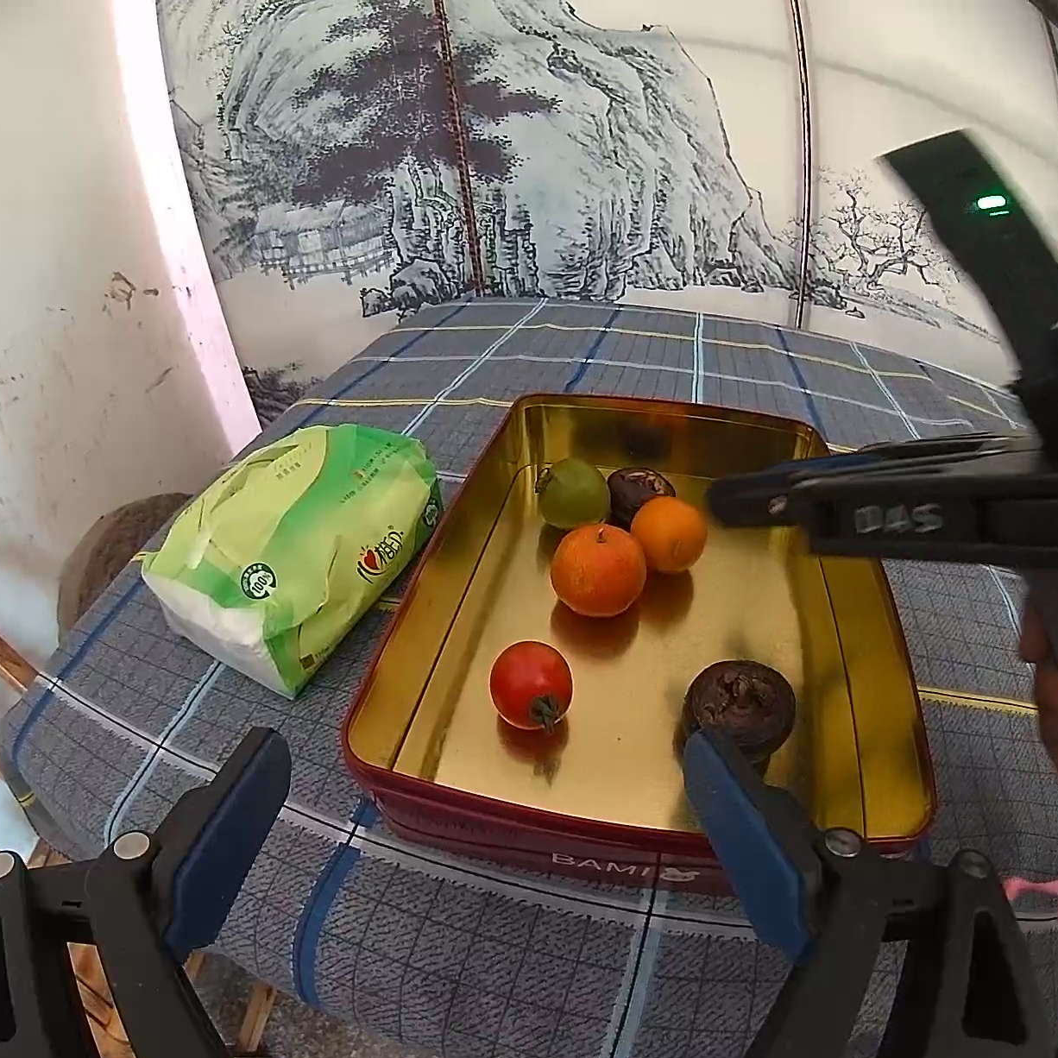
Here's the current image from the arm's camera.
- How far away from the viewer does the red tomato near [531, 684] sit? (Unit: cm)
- I'd estimate 17.5 cm.
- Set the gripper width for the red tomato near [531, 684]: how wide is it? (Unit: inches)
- It's about 1.1 in across.
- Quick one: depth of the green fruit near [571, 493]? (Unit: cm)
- Roughly 25.5 cm.
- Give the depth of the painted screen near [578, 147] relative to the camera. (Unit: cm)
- Maybe 53.8 cm.
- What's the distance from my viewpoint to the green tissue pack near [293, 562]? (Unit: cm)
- It's 21.2 cm away.
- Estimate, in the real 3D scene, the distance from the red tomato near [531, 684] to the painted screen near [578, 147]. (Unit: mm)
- About 739 mm apart.
